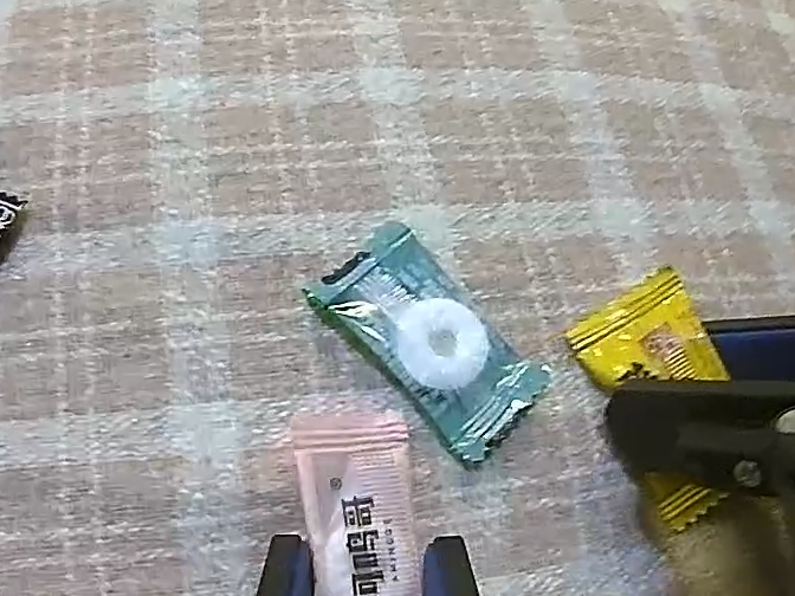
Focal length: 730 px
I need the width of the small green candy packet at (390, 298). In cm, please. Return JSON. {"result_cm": 2}
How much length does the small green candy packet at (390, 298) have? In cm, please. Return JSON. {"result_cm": 4}
